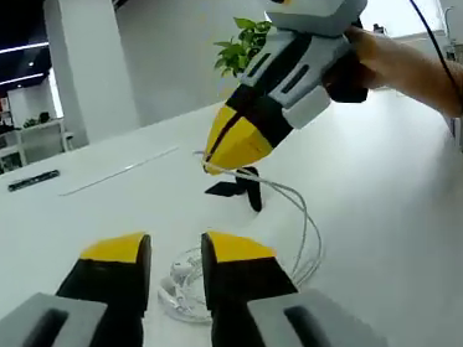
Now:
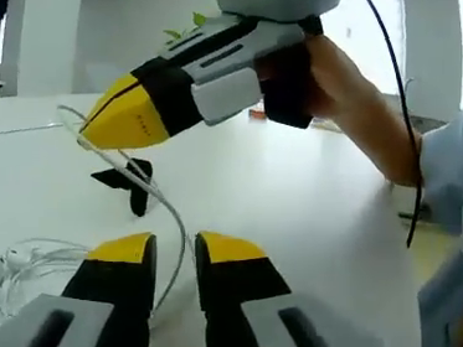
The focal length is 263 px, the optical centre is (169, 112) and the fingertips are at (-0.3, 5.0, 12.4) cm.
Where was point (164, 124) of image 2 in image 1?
[269, 142]
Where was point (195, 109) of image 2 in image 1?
[288, 125]
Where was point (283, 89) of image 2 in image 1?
[343, 83]
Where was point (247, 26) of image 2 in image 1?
[304, 42]
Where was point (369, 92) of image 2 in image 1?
[408, 58]
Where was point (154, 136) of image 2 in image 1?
[264, 152]
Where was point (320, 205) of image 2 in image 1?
[399, 157]
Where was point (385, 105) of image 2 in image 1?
[423, 62]
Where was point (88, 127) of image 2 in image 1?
[212, 157]
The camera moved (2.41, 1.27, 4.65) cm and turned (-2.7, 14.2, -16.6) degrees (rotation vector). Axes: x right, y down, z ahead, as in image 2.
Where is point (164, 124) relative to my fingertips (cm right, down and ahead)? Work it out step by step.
In image 1: (269, 142)
Lens distortion: too large to triangulate
Depth by eye ≈ 13.0 cm
Right of the camera = (x − centre x) × depth ÷ focal length = (164 − 169) × 13.0 ÷ 263 = -0.2 cm
Down from the camera = (y − centre y) × depth ÷ focal length = (124 − 112) × 13.0 ÷ 263 = 0.6 cm
Offset = (right, down, depth) − fingertips = (-0.2, 0.6, 13.0) − (-0.3, 5.0, 12.4) = (0.1, -4.4, 0.6) cm
Would the fingertips close on that exact spot? no
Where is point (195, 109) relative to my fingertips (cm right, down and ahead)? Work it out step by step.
In image 1: (288, 125)
Lens distortion: too large to triangulate
Depth by eye ≈ 13.0 cm
Right of the camera = (x − centre x) × depth ÷ focal length = (195 − 169) × 13.0 ÷ 263 = 1.3 cm
Down from the camera = (y − centre y) × depth ÷ focal length = (109 − 112) × 13.0 ÷ 263 = -0.1 cm
Offset = (right, down, depth) − fingertips = (1.3, -0.1, 13.0) − (-0.3, 5.0, 12.4) = (1.6, -5.1, 0.6) cm
Would the fingertips close on that exact spot? no
